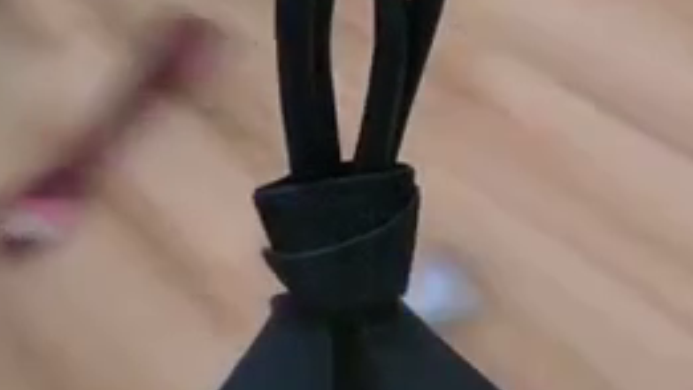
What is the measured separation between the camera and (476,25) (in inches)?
16.28

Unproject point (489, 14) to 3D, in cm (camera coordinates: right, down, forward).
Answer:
(6.6, -8.5, 41.5)

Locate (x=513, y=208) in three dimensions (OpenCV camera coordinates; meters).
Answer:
(0.068, 0.005, 0.367)

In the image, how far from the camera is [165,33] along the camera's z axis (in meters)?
0.473

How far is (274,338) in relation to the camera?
90 millimetres

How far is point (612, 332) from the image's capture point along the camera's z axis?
334mm

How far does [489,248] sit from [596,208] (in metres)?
0.044

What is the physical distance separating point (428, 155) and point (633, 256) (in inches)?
3.76

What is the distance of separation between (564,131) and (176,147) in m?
0.188

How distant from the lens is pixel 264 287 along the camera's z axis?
0.385 m

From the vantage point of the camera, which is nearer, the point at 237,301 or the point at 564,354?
the point at 564,354

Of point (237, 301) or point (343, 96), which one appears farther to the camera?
point (343, 96)

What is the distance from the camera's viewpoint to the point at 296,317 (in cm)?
9.6

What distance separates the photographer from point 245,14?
46.1 centimetres

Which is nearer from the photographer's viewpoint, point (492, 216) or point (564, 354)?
point (564, 354)

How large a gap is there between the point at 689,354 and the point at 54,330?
0.277m

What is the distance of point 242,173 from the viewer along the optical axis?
415 millimetres

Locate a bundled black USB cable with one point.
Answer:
(341, 17)
